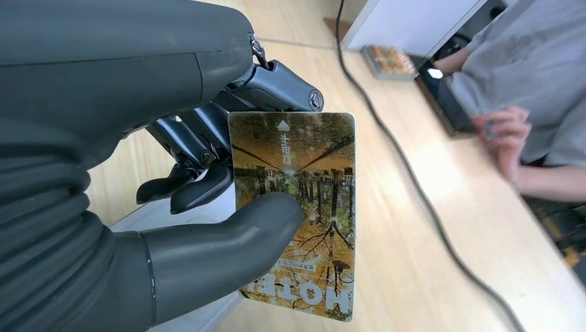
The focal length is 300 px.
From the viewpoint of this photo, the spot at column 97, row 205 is 188 millimeters away.
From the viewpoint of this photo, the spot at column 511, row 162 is 479 millimeters away.
